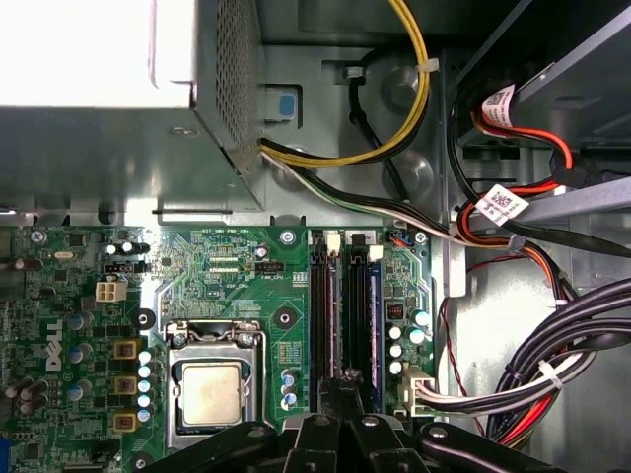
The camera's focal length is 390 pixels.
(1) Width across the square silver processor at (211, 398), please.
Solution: 3.1 centimetres.
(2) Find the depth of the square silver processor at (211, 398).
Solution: 20.0 centimetres.
